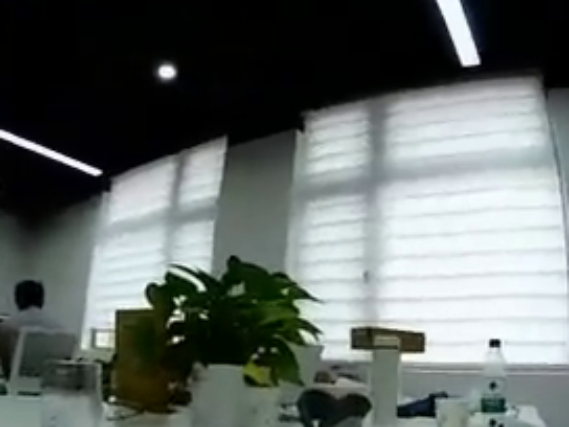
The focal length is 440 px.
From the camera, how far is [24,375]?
6.717ft

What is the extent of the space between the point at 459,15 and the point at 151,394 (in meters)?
2.15

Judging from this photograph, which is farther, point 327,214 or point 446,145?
point 327,214

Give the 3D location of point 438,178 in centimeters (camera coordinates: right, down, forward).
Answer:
(89.3, -22.9, 249.0)

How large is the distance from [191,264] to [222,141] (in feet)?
3.40

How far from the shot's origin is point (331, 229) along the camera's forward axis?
276.8 cm

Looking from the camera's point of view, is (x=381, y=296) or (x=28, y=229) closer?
(x=381, y=296)

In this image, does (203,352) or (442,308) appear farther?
(442,308)

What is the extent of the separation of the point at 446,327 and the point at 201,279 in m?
1.67

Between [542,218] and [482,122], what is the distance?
71.9 cm

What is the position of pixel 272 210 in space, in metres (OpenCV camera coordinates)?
(-0.078, -0.023, 3.017)

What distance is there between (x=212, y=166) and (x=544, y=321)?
267.9 cm

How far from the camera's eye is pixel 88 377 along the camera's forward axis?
12.19 inches

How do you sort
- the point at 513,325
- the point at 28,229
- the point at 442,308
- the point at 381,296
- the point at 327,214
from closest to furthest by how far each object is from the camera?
the point at 513,325
the point at 442,308
the point at 381,296
the point at 327,214
the point at 28,229

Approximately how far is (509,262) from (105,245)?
11.679ft

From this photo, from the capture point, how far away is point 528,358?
1870mm

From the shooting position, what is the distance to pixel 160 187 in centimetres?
386.5

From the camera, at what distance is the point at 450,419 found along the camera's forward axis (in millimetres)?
658

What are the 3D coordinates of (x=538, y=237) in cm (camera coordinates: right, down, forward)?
(133.0, 6.9, 205.1)

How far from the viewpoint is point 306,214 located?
2.90m

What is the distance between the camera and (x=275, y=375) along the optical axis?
3.121 feet

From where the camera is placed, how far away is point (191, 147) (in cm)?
378.8

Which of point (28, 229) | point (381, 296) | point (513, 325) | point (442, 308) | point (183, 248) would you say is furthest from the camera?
point (28, 229)
